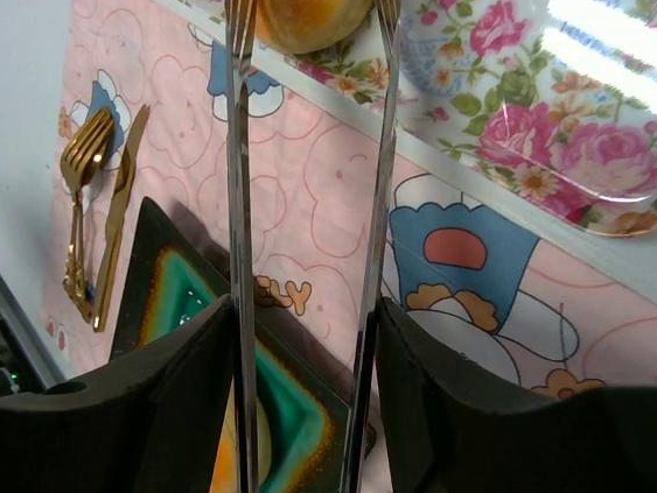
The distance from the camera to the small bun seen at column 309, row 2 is 17.9 cm.
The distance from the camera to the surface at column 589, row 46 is 15.1 cm.
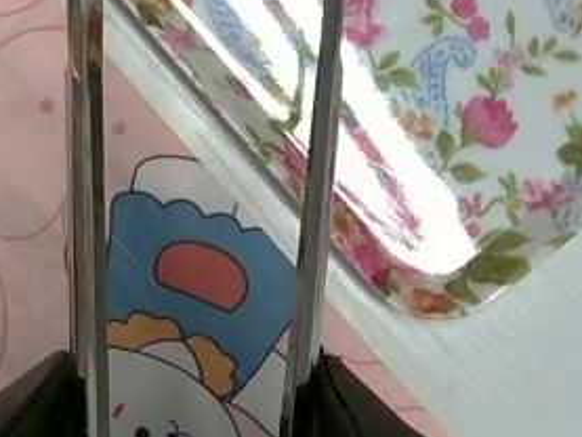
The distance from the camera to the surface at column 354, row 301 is 24.4 cm.
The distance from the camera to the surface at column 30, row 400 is 11.4 cm.
